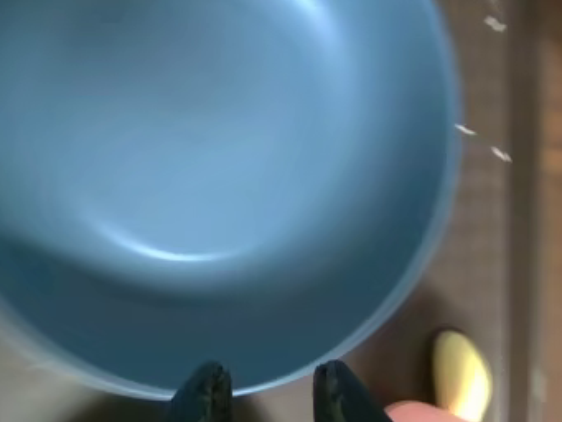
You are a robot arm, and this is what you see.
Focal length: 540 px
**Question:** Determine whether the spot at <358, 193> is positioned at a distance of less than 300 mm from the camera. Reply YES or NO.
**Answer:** YES

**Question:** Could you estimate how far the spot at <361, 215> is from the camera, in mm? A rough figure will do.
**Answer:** 245 mm

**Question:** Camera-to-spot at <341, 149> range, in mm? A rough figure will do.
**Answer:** 253 mm

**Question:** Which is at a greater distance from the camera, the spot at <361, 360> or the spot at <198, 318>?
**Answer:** The spot at <361, 360>

